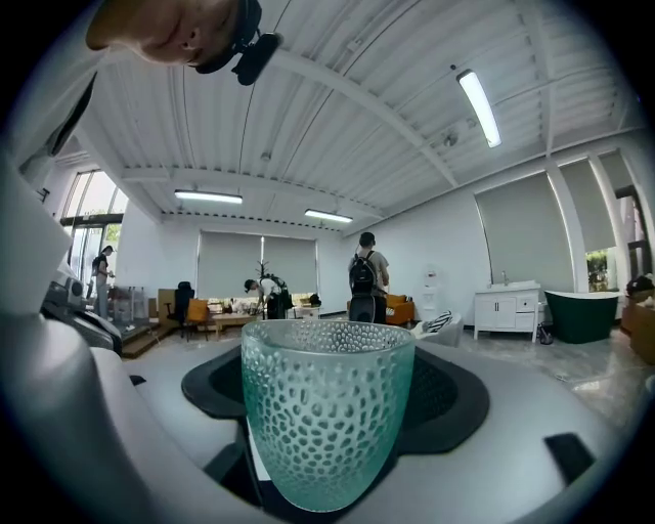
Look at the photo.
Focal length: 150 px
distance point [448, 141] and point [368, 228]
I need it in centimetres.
328.3 centimetres
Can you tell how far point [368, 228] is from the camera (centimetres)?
444.7 centimetres
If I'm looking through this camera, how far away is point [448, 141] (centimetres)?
118.1 centimetres
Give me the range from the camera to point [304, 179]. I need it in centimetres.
250.5 centimetres
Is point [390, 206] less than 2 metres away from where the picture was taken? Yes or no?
No
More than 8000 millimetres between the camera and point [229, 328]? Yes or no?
No
